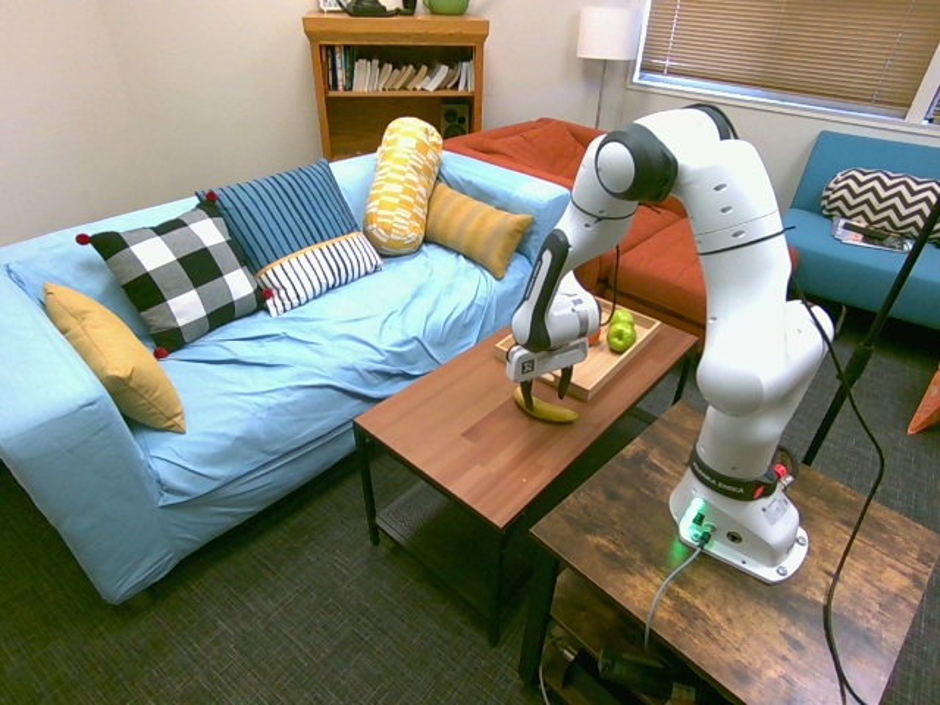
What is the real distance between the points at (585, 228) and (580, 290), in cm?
20.1
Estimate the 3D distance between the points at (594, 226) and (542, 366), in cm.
40.3
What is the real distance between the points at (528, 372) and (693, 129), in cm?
61.3
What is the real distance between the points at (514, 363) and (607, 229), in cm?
38.6
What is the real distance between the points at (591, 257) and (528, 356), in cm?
31.4
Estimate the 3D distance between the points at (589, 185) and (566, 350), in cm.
45.2
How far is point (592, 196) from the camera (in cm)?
93.5
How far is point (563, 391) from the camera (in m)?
1.36
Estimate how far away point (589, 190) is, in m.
0.94
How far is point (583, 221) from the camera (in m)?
0.97
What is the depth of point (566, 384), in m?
1.35
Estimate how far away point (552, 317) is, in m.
1.08
